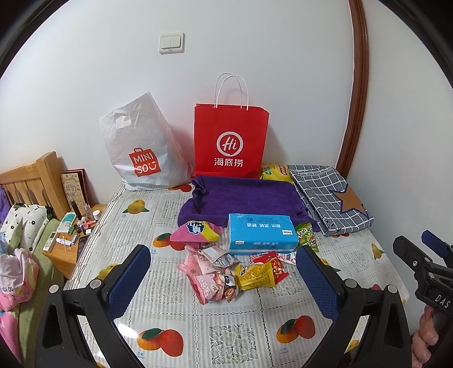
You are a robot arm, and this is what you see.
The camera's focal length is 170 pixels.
gripper aperture needed for the blue tissue box? A rough figure will do.
Answer:
~9 cm
what is distance of the blue tissue box to the camera
A rough figure will do.
Answer:
~36 cm
How far is the yellow packet at <252, 276> from where the picture was taken? A rough figure will do.
Answer:
~29 cm
Report the depth value at the red paper bag at <228, 133>. A rough figure will do.
Answer:
~52 cm
